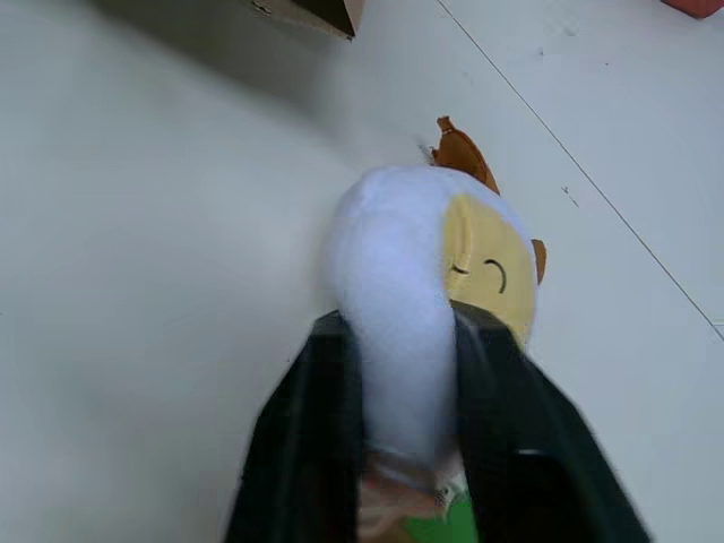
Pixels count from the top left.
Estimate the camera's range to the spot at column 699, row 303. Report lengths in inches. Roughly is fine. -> 9 in
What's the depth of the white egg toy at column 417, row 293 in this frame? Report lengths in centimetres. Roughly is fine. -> 8 cm
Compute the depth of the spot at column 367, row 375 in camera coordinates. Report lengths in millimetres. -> 80 mm
